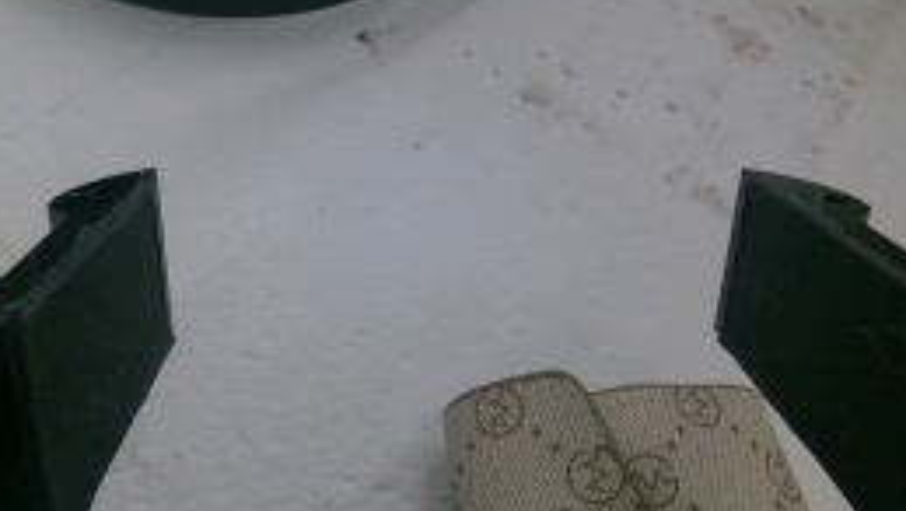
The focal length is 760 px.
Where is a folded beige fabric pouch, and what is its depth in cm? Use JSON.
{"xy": [634, 505], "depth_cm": 10.9}
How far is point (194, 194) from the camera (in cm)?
17.9
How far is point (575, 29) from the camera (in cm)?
23.3
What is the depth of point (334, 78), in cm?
21.0
